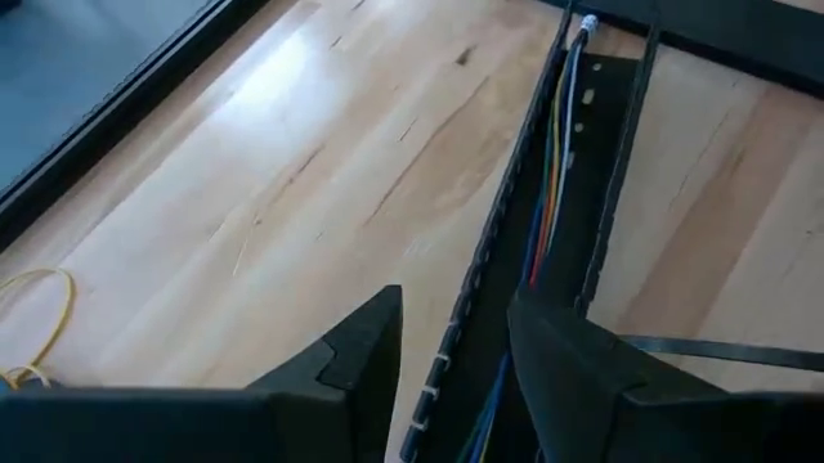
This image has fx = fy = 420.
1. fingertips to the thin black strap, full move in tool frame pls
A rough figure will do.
15 centimeters to the right, then 6 centimeters down, then 6 centimeters forward
